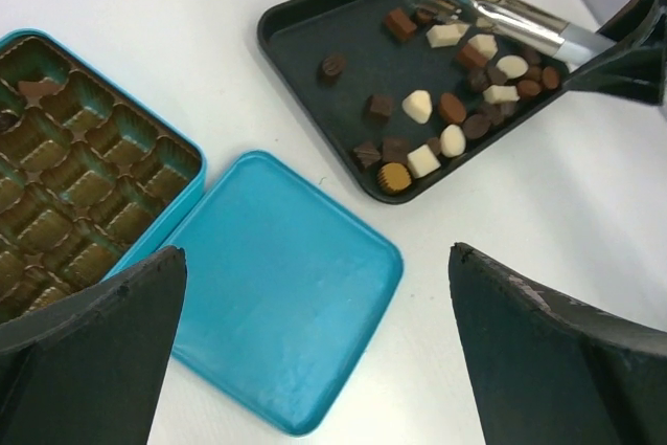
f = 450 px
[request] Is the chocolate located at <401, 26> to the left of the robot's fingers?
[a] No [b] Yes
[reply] a
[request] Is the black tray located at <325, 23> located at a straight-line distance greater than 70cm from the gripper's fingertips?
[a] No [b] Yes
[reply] a
